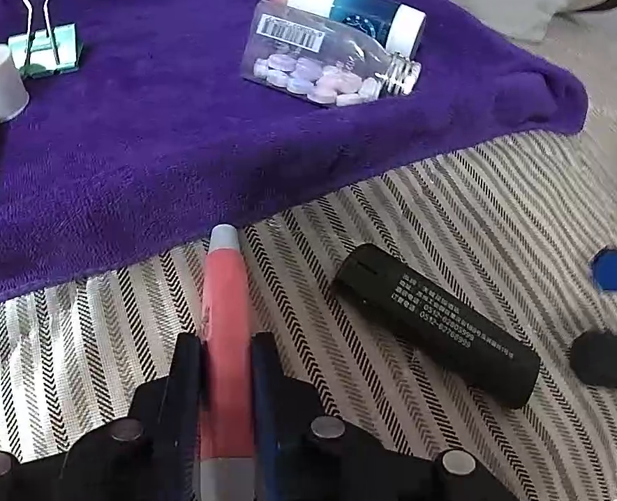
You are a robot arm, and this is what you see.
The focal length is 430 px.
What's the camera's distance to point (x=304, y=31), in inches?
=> 6.8 inches
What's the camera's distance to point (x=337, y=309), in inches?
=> 5.6 inches
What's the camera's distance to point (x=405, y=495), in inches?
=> 2.7 inches
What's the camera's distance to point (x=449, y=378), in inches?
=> 5.2 inches
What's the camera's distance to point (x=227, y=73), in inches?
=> 7.9 inches
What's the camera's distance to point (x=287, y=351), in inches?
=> 5.2 inches
